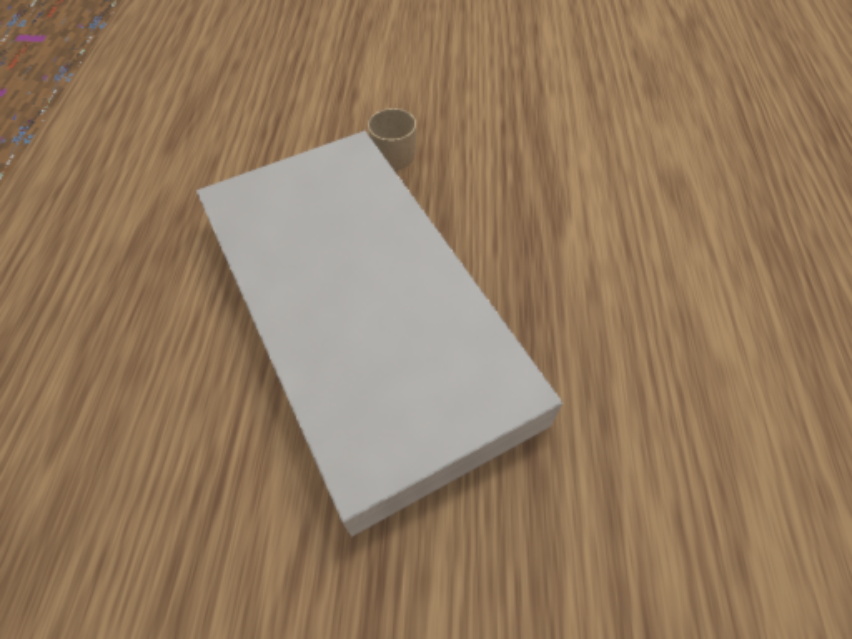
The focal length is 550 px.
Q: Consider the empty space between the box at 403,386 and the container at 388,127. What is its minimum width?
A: 5 mm.
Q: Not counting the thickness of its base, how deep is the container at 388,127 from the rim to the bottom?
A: 26 mm.
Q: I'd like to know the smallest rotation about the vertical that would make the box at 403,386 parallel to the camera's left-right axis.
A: 62 degrees.
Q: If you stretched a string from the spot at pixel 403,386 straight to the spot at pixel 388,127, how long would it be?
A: 230 mm.
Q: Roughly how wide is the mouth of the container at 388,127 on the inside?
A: 33 mm.
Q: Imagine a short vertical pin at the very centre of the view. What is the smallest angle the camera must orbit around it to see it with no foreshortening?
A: 58 degrees.
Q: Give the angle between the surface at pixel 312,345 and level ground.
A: 0 degrees.
